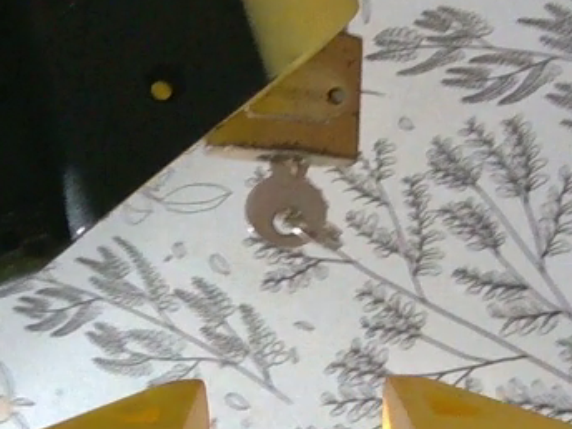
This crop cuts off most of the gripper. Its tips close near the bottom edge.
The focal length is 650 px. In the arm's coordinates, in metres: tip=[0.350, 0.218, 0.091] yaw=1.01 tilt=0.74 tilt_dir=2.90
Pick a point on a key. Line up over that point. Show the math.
Key: at (286, 212)
Going straight down, the gripper lands at: (376, 375)
Gap right in the picture ≈ -0.008 m
Gap up in the picture ≈ 0.034 m
Picture right, in the arm's axes = (cos(yaw), sin(yaw)) = (cos(1.01), sin(1.01)) = (0.532, 0.847)
Picture up, in the arm's axes = (-sin(yaw), cos(yaw)) = (-0.847, 0.532)
Move = gap right × picture right + gap up × picture up = -0.008 × (0.532, 0.847) + 0.034 × (-0.847, 0.532) = (-0.033, 0.011) m
New position = tip + move = (0.350, 0.218) + (-0.033, 0.011) = (0.317, 0.229) m
Distance to move = √((-0.033)² + 0.011²) = 0.035 m
Already lined up (within 0.02 m)? 0.035 ≥ 0.02, so no
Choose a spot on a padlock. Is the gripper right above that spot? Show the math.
Padlock: at (298, 110)
Going straight down, the gripper lands at: (376, 375)
Gap right in the picture ≈ -0.004 m
Gap up in the picture ≈ 0.051 m
Picture right, in the arm's axes = (cos(yaw), sin(yaw)) = (cos(1.01), sin(1.01)) = (0.532, 0.847)
Picture up, in the arm's axes = (-sin(yaw), cos(yaw)) = (-0.847, 0.532)
Move = gap right × picture right + gap up × picture up = -0.004 × (0.532, 0.847) + 0.051 × (-0.847, 0.532) = (-0.045, 0.024) m
New position = tip + move = (0.350, 0.218) + (-0.045, 0.024) = (0.305, 0.242) m
Distance to move = √((-0.045)² + 0.024²) = 0.051 m
Lined up (within 0.02 m)? 0.051 ≥ 0.02, so no
